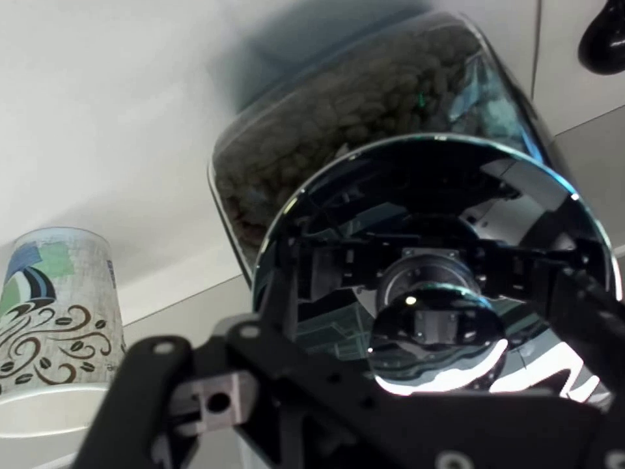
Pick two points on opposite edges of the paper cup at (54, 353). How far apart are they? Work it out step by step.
Physical size: about 13.3 cm
Edges: (33, 436), (86, 231)
Size in pixels = sqrt((86 - 33)^2 + (436 - 231)^2) = 212 px
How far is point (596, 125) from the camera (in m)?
0.364
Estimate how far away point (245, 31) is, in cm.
22.8
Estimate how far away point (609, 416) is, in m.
0.079
